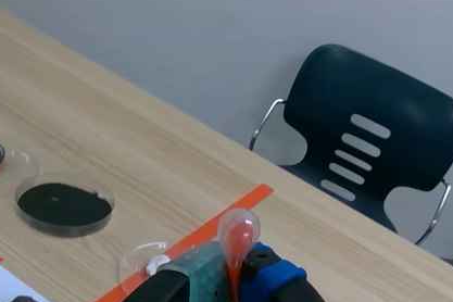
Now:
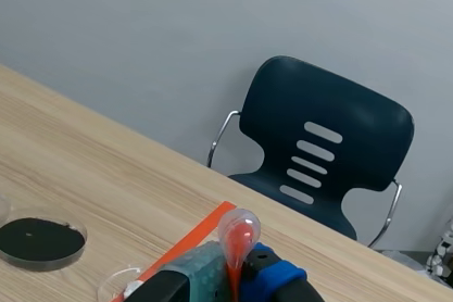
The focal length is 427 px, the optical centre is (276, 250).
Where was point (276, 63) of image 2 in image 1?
[326, 52]
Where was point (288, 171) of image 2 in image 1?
[330, 165]
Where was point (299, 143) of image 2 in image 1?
[344, 137]
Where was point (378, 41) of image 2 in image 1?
[435, 34]
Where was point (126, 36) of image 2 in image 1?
[176, 19]
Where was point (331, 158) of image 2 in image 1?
[377, 153]
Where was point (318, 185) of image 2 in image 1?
[361, 181]
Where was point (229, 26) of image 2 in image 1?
[280, 12]
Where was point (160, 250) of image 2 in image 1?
[189, 226]
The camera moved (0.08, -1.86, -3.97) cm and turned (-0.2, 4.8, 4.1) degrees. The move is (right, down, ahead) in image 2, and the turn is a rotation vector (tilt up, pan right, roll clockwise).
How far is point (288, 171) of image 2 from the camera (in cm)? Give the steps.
In image 1: (330, 165)
Lens distortion: small
Corrected for the turn = (330, 165) rotated by (0.2, -4.8, -4.1) degrees = (288, 162)
Shift in y = 162 - 171 = -9 px, too small to triangulate
Estimated depth ≈ 123.4 cm
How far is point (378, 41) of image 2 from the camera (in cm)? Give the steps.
In image 1: (435, 34)
Lens distortion: small
Corrected for the turn = (435, 34) rotated by (0.2, -4.8, -4.1) degrees = (380, 28)
Shift in y = 28 - 41 = -13 px
Pixels from centre = 28 - 250 = -222 px
Depth = (focal length × move down - pixels from centre × move ahead) / shift = (427 × (-1.86) - (-222) × (-3.97)) / (-13) = (-794.22 - 881.34) / (-13) = -1675.56 / (-13) = 128.9 cm
